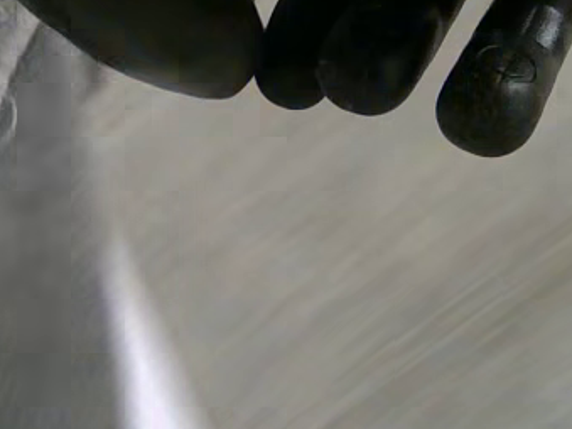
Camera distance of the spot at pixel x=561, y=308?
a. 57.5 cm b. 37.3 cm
a.

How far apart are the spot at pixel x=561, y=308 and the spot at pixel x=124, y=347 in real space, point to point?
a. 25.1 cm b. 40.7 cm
b.

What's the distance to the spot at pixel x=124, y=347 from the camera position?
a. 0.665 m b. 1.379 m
a.

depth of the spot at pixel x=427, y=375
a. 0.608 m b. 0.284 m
a.

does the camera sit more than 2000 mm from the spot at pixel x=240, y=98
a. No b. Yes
a.

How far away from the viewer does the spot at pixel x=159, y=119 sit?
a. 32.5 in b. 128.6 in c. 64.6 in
a.

